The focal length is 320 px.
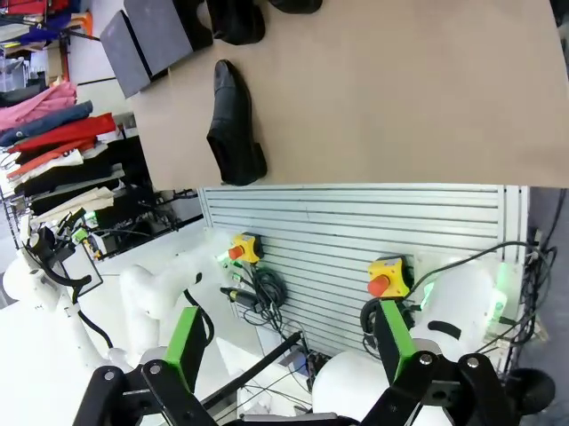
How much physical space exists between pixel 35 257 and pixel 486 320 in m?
1.001

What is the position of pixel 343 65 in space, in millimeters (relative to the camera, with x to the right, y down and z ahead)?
(96, -251, 481)

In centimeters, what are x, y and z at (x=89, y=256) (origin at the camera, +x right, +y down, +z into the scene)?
(-75.4, 14.6, 108.5)

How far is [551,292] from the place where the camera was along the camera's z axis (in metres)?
1.023

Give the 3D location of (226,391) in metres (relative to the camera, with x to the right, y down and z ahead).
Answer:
(-0.134, 0.396, 0.660)

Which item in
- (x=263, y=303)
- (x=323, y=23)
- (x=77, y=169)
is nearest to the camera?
(x=323, y=23)

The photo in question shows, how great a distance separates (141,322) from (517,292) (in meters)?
0.993

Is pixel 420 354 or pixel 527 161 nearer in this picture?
pixel 420 354

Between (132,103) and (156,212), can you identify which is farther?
(156,212)

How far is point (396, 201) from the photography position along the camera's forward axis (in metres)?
0.655

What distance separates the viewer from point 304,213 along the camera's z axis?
85.5 centimetres

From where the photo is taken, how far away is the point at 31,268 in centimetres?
61.2

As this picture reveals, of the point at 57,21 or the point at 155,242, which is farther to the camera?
the point at 57,21

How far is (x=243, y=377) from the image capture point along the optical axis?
27.40 inches

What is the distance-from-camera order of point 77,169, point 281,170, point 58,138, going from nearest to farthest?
point 281,170 → point 58,138 → point 77,169

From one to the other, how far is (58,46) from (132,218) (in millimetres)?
3545

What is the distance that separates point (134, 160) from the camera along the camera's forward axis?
207.8 cm

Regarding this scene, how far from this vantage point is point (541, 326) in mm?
1084

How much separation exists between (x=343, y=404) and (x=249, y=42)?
24.50 inches

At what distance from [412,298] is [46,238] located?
2.921 feet

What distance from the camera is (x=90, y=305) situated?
1.042m

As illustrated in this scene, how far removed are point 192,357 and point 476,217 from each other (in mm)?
590

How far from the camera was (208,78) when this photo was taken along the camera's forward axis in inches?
28.15
